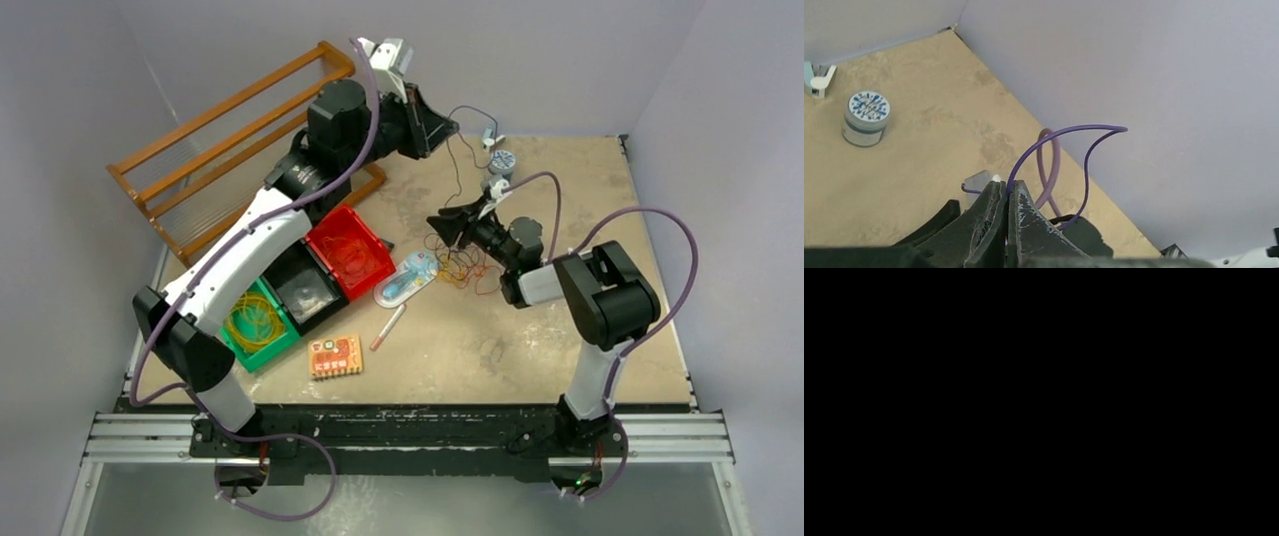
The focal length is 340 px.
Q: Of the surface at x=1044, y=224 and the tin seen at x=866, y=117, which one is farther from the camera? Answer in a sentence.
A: The tin seen at x=866, y=117 is the farther one.
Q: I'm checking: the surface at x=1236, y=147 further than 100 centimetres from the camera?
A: No
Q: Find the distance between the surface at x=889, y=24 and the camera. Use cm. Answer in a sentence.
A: It's roughly 64.2 centimetres from the lens.
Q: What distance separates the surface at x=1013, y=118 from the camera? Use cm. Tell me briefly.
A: About 75.3 centimetres from the camera.
